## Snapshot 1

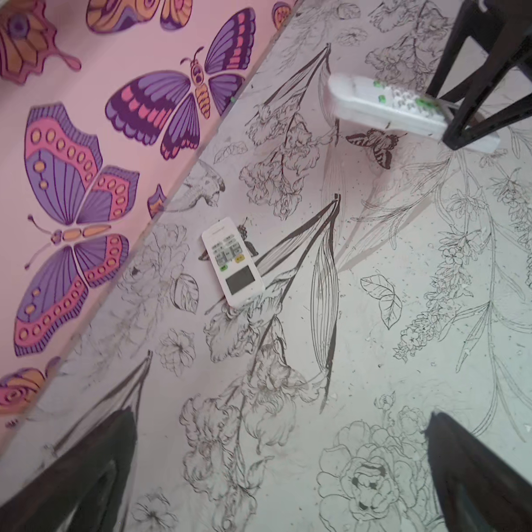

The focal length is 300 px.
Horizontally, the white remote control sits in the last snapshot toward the right.
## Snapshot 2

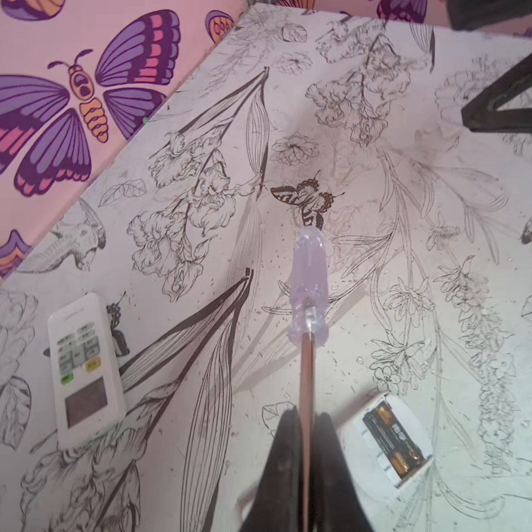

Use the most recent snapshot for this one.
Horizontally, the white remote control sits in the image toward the left.
